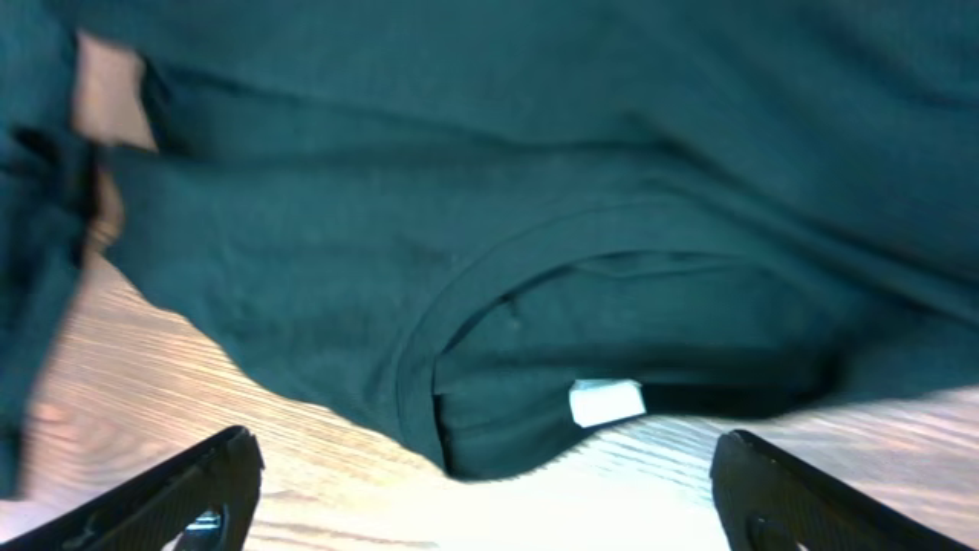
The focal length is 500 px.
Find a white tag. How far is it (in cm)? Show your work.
Location: (606, 398)
Edge pixels: (570, 406), (639, 392)
Apparent size = √((639 - 570)² + (406 - 392)²) = 70 px
Real size ≈ 3.0 cm
Depth = focal length · real size / apparent size = 500 · 3.0 / 70 = 21.4 cm
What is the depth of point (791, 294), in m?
0.190
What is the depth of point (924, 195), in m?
0.173
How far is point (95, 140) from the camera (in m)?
0.394
